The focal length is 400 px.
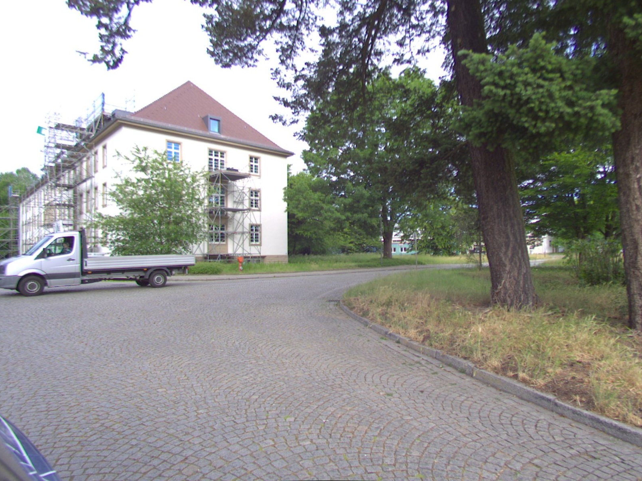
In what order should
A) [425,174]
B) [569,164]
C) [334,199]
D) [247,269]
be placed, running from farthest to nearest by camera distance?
[334,199], [247,269], [569,164], [425,174]

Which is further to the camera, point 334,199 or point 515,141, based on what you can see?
point 334,199

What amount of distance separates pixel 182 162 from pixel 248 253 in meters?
10.6

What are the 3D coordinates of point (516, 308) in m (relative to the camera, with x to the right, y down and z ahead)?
(3.18, 1.07, 6.42)

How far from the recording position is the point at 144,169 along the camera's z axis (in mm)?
29375

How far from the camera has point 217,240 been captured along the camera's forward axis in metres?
38.8

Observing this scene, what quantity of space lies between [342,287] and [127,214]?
2303cm

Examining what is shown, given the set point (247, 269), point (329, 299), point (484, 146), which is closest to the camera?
point (484, 146)

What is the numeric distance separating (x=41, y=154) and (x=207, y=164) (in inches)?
838

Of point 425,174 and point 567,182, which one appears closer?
point 425,174

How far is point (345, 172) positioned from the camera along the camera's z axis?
117 feet

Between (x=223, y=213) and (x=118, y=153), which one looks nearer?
(x=118, y=153)

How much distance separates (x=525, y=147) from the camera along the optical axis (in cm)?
527

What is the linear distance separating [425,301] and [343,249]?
212ft

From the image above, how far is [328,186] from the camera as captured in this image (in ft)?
117

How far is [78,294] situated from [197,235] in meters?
17.6

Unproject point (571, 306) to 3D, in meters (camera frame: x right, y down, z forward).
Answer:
(4.22, 1.07, 6.62)

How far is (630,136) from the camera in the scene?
4989mm

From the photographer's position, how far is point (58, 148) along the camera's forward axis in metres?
42.8

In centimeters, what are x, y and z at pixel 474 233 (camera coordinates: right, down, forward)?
(878, -40, 2263)

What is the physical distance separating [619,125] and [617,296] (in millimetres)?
3333

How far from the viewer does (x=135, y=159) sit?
29006mm

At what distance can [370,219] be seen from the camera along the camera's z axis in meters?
36.4
